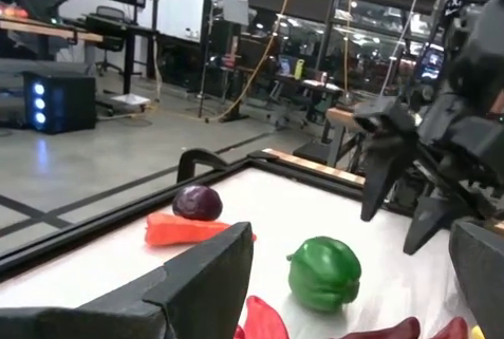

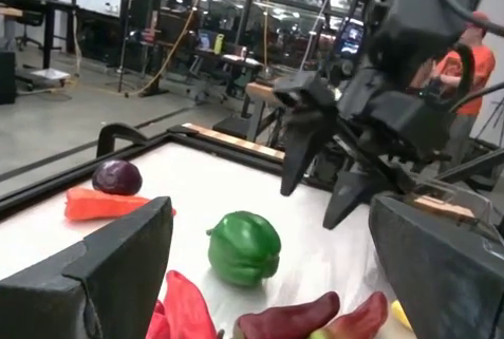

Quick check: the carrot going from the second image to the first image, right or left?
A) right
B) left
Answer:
A
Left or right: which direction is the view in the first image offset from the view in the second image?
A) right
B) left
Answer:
B
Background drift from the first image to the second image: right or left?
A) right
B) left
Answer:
B
